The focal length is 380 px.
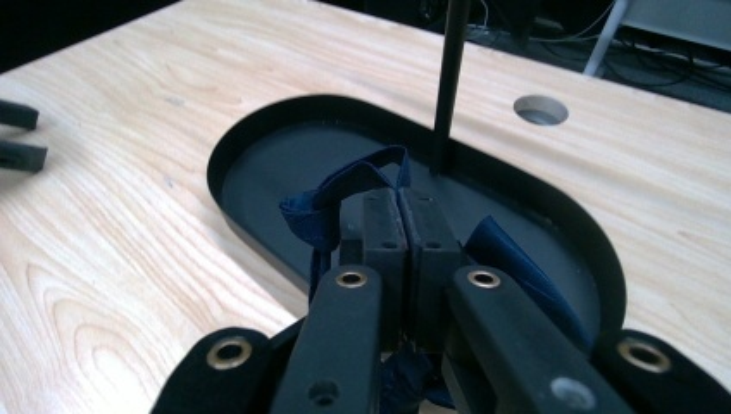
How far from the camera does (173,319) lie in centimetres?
23.2

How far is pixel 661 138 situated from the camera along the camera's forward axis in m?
0.320

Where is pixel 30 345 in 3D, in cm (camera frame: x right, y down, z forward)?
(-20.2, 8.4, 22.5)

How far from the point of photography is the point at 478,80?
393 millimetres

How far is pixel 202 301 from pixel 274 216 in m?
0.077

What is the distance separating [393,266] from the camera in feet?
0.257

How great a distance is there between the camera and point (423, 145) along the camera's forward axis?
0.992 ft

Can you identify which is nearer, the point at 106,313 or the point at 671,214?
the point at 106,313

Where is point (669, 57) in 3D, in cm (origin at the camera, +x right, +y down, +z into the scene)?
(128.1, -62.6, 156.3)

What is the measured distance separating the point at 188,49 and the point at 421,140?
0.351 metres

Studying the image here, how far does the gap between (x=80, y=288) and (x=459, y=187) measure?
10.85 inches

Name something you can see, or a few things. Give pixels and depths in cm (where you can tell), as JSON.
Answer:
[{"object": "dark blue strap", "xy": [345, 183]}, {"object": "thin black post", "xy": [449, 81], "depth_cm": 23.2}]

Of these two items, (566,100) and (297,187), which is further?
(566,100)

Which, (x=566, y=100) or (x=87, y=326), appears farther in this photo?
(x=566, y=100)

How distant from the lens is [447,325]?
78mm

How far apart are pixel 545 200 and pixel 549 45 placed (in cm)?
174.4

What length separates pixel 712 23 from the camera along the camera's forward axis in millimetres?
1143

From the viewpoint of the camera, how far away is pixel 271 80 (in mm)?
413
